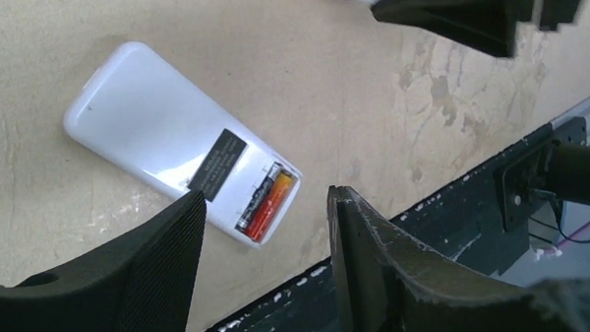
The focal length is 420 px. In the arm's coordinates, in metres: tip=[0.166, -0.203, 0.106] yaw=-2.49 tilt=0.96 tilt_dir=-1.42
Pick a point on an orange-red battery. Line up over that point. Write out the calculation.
Orange-red battery: at (283, 183)
Going straight down, the gripper lands at: (188, 166)
Error right in the picture ≈ 0.063 m
Error up in the picture ≈ -0.017 m
Picture right, in the arm's axes = (cos(yaw), sin(yaw)) = (cos(-2.49), sin(-2.49)) = (-0.795, -0.606)
Picture up, in the arm's axes = (-sin(yaw), cos(yaw)) = (0.606, -0.795)
Move = error right × picture right + error up × picture up = 0.063 × (-0.795, -0.606) + (-0.017) × (0.606, -0.795) = (-0.060, -0.025) m
Target = tip + move = (0.166, -0.203) + (-0.060, -0.025) = (0.106, -0.228) m
Length of the move = √((-0.060)² + (-0.025)²) = 0.065 m
Lined up before the move (within 0.02 m)? 0.065 ≥ 0.02, so no
